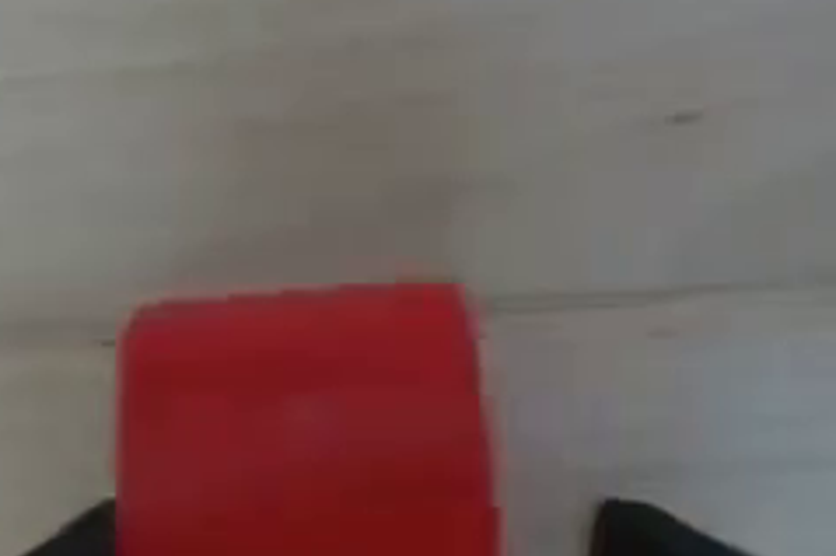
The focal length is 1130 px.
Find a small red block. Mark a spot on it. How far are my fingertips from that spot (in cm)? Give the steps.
Where the fingertips would meet: at (388, 538), depth ~ 10.9 cm
Small red block: at (309, 522), depth ~ 8.1 cm
Ahead = object depth - fingertip depth = 8.1 - 10.9 = -2.8 cm
Right of the fingertips ~ -0.8 cm
Down from the fingertips ~ -0.6 cm
Total distance = sqrt(ahead**2 + right**2 + down**2) = sqrt((-2.8)**2 + (-0.8)**2 + (-0.6)**2) = 3.0 cm
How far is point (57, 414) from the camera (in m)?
0.110
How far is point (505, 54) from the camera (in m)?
0.101
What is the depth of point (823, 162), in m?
0.101
